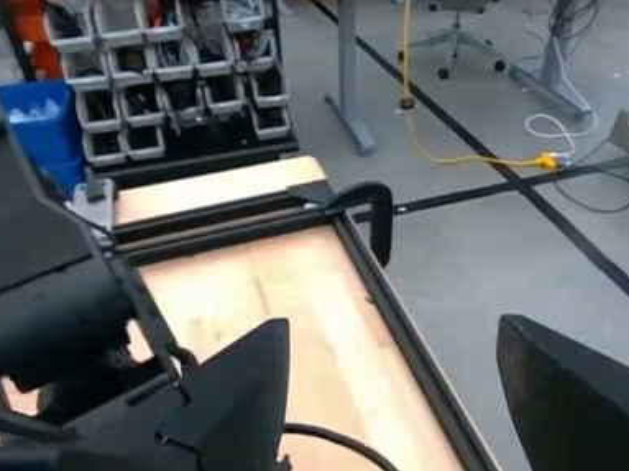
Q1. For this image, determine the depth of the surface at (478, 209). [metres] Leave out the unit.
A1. 2.201

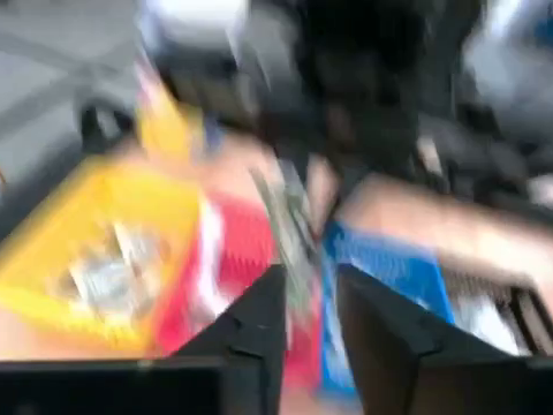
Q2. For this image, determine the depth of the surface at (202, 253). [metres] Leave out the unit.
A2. 0.316

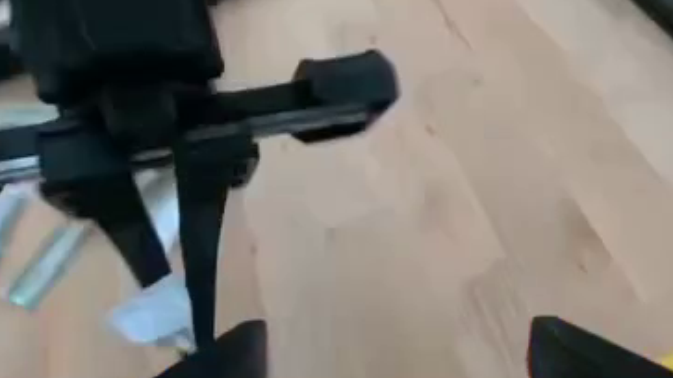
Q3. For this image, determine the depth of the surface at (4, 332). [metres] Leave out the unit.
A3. 0.386

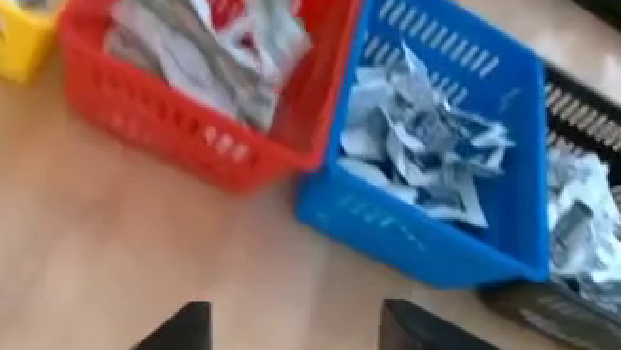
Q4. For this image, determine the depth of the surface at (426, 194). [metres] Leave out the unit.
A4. 0.325

